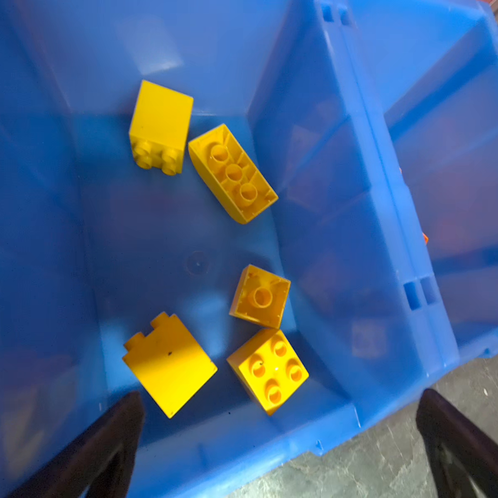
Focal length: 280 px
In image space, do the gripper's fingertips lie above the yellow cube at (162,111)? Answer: No.
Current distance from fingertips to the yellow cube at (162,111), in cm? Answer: 17 centimetres.
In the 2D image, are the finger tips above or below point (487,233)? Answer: Below.
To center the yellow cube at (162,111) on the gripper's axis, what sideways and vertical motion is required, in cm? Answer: Left by 7 centimetres, then up by 8 centimetres.
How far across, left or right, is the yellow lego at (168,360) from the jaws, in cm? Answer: Left by 6 centimetres.
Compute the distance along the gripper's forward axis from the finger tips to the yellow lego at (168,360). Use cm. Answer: 5 centimetres.
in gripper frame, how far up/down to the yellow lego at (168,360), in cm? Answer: Down by 3 centimetres.
